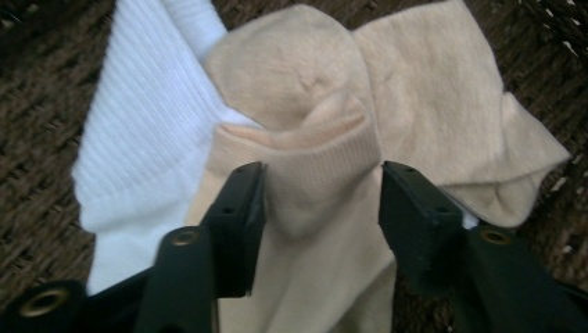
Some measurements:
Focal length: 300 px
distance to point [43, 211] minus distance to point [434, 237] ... 60 mm.
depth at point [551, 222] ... 143 mm.
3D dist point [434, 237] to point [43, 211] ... 153 mm.
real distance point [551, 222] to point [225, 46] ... 171 mm.
